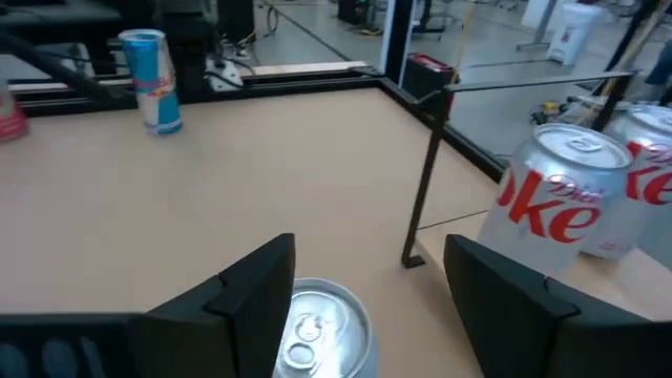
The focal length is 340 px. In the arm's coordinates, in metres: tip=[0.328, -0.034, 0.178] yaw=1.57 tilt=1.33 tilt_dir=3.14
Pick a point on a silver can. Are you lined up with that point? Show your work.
Silver can: pixel (643, 129)
Where the gripper would land, going straight down: (361, 349)
Error right in the picture ≈ 0.206 m
Error up in the picture ≈ 0.147 m
Picture right, in the arm's axes = (cos(yaw), sin(yaw)) = (cos(1.57), sin(1.57)) = (0.001, 1.000)
Picture up, in the arm's axes = (-sin(yaw), cos(yaw)) = (-1.000, 0.001)
Move = error right × picture right + error up × picture up = 0.206 × (0.001, 1.000) + 0.147 × (-1.000, 0.001) = (-0.147, 0.206) m
New position = tip + move = (0.328, -0.034) + (-0.147, 0.206) = (0.181, 0.172) m
Distance to move = √((-0.147)² + 0.206²) = 0.253 m
Lined up (within 0.02 m)? 0.253 ≥ 0.02, so no
